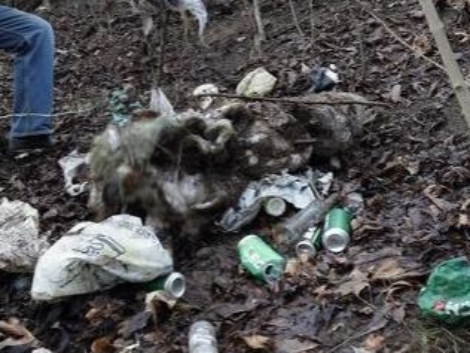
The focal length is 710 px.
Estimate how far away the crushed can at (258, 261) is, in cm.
276.6
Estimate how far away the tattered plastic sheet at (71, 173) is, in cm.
385.2
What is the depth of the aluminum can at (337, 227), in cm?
284.6
